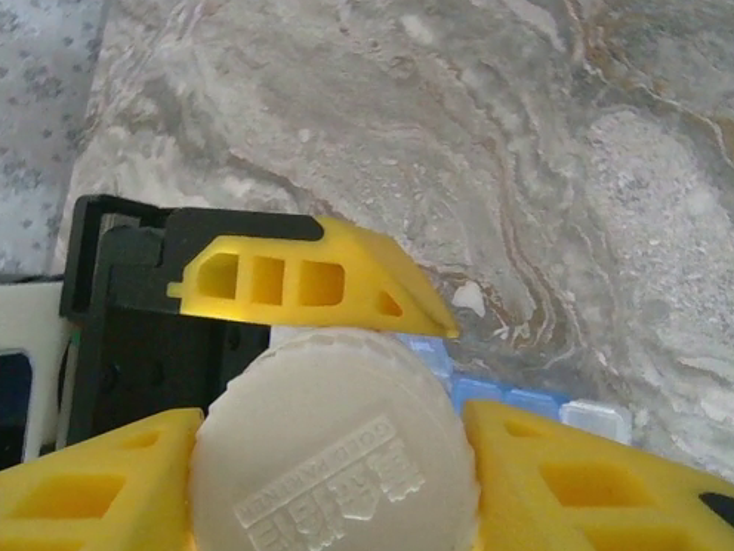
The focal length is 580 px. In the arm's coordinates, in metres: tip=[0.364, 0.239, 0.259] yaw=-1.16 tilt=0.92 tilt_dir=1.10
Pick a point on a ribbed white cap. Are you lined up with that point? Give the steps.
Ribbed white cap: at (327, 430)
Spot straight below the gripper: (332, 434)
Error right in the picture ≈ 0.008 m
Error up in the picture ≈ 0.002 m
Picture right, in the arm's axes = (cos(yaw), sin(yaw)) = (cos(-1.16), sin(-1.16)) = (0.399, -0.917)
Picture up, in the arm's axes = (-sin(yaw), cos(yaw)) = (0.917, 0.399)
Move = error right × picture right + error up × picture up = 0.008 × (0.399, -0.917) + 0.002 × (0.917, 0.399) = (0.005, -0.007) m
Goal = tip + move = (0.364, 0.239) + (0.005, -0.007) = (0.369, 0.232) m
Length of the move = √(0.005² + (-0.007)²) = 0.009 m
Lined up (within 0.02 m)? 0.009 < 0.02, so yes
